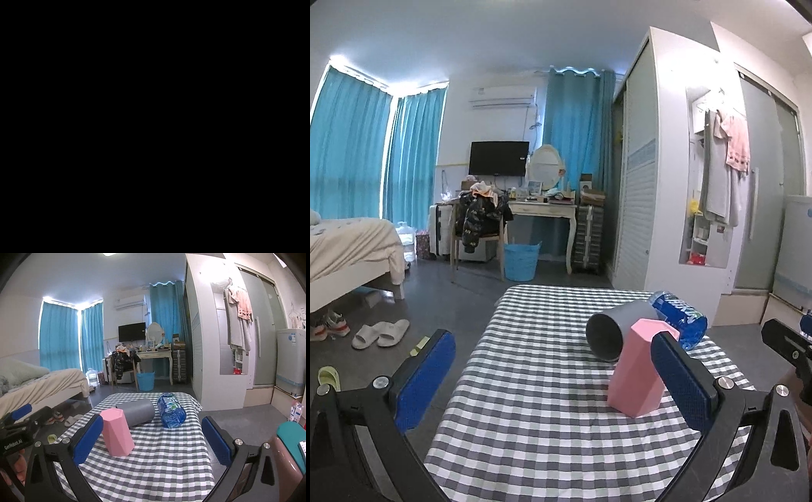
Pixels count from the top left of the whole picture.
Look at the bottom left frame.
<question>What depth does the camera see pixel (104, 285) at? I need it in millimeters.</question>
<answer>around 2062 mm</answer>
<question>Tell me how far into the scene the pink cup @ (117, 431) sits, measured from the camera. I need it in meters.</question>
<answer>around 0.200 m</answer>
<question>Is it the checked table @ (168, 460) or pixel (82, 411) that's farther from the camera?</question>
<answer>pixel (82, 411)</answer>
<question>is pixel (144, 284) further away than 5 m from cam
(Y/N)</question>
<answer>N</answer>
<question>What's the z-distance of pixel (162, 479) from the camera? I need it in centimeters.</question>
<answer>around 15.0 cm</answer>
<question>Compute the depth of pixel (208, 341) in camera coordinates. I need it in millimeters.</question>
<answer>around 1085 mm</answer>
